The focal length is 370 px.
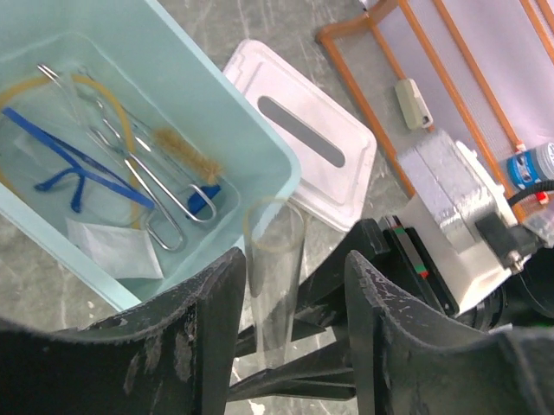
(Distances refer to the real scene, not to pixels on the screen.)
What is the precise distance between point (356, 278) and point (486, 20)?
29.21 inches

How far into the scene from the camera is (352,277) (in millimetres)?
118

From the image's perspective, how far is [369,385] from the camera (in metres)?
0.088

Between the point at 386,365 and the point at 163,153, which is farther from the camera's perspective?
the point at 163,153

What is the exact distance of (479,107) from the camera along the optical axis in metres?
0.671

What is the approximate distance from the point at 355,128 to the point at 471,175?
533 millimetres

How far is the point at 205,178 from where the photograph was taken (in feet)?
1.424

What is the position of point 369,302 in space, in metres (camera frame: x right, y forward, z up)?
(0.023, 0.089, -0.023)

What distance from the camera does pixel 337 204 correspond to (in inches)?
22.51

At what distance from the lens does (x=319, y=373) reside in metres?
0.186

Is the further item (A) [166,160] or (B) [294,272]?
(A) [166,160]

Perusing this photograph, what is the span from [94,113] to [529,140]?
2.330 ft

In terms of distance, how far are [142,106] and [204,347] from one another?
402 mm

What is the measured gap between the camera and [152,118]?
444mm

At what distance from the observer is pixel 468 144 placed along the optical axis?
72.8 cm

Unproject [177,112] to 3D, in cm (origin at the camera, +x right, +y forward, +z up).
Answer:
(-10.8, 42.4, 10.5)

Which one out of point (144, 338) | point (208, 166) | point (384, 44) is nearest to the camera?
point (144, 338)

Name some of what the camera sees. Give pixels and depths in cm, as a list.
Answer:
- brush (186,151): 43.3 cm
